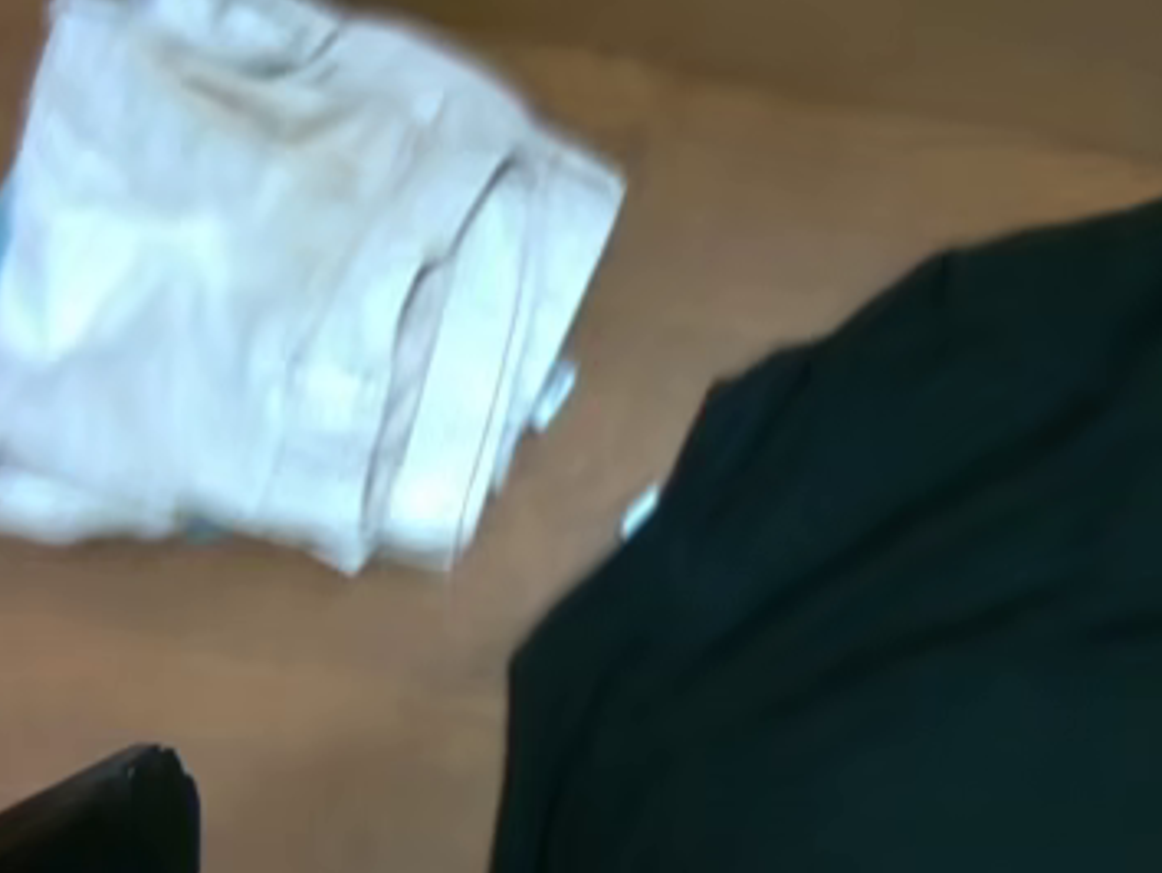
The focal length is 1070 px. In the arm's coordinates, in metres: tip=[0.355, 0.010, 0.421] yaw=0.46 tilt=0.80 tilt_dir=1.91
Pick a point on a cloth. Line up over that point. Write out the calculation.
Cloth: pixel (280, 280)
Where the gripper would land: (592, 801)
Gap right in the picture ≈ -0.153 m
Gap up in the picture ≈ 0.224 m
Picture right, in the arm's axes = (cos(yaw), sin(yaw)) = (cos(0.46), sin(0.46)) = (0.896, 0.444)
Picture up, in the arm's axes = (-sin(yaw), cos(yaw)) = (-0.444, 0.896)
Move = gap right · picture right + gap up · picture up = -0.153 · (0.896, 0.444) + 0.224 · (-0.444, 0.896) = (-0.237, 0.133) m
New position = tip + move = (0.355, 0.010) + (-0.237, 0.133) = (0.118, 0.143) m
Distance to move = √((-0.237)² + 0.133²) = 0.272 m
Already lined up (within 0.02 m)? 0.272 ≥ 0.02, so no
